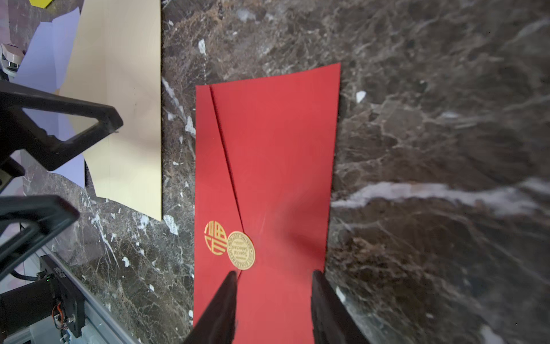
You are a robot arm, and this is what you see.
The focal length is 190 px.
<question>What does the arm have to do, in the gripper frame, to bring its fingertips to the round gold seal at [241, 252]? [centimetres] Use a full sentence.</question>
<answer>Shift 2.4 cm to the left, 2.4 cm down and 3.9 cm forward.</answer>
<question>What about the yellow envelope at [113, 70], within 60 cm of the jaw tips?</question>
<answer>Yep.</answer>
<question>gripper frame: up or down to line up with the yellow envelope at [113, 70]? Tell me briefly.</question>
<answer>It's up in the gripper's frame.</answer>
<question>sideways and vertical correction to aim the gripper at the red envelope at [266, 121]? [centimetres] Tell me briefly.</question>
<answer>Move 0.5 cm to the left and 6.0 cm up.</answer>
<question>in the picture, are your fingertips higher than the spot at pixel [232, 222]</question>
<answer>Nope.</answer>
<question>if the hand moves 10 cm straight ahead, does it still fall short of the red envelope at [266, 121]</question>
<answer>Nope.</answer>
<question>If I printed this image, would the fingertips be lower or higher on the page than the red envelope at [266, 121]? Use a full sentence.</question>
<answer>The fingertips are lower in the image.</answer>
